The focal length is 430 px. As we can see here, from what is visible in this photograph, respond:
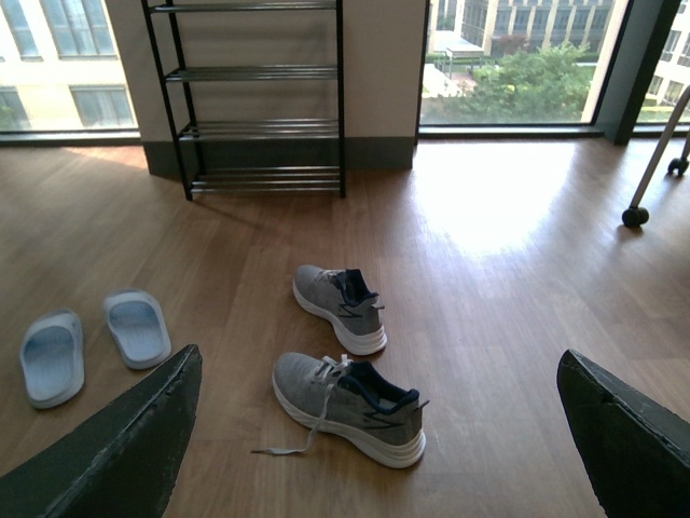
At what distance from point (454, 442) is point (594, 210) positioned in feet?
3.198

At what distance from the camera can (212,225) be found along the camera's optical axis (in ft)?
3.980

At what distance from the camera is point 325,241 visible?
1.138 meters

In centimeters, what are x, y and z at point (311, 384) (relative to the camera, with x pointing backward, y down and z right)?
(-64.8, 18.2, -5.2)

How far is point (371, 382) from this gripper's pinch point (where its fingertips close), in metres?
0.525

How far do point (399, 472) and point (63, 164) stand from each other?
168.3cm

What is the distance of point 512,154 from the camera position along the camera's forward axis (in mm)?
1716

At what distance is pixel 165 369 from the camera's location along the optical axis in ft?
0.283

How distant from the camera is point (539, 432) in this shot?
0.652 metres

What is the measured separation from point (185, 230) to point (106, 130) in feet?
3.229

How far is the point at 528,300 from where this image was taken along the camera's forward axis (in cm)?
91.8

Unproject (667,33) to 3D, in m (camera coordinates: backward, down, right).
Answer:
(-1.535, -0.829, 1.162)

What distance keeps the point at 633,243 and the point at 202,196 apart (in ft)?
4.120

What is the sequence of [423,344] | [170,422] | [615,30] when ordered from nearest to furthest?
1. [170,422]
2. [423,344]
3. [615,30]

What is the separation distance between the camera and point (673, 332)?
32.66 inches

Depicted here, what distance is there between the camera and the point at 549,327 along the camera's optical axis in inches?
33.25

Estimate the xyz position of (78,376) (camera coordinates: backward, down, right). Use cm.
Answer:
(-73.2, 19.2, -45.9)

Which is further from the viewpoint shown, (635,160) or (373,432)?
(635,160)

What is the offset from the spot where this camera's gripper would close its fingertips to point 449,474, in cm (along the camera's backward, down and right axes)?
(-50.4, 27.5, 13.9)

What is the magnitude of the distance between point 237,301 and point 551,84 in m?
1.593

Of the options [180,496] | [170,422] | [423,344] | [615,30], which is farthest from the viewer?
[615,30]

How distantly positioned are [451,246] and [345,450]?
641 mm

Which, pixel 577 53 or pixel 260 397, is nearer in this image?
pixel 260 397

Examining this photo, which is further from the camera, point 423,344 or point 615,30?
point 615,30

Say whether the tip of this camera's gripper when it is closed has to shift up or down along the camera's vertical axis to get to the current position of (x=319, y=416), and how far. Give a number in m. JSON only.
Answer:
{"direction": "down", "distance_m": 0.200}

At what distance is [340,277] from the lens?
31.97 inches

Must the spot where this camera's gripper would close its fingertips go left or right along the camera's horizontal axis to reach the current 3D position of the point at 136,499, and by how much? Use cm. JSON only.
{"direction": "left", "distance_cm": 4.4}
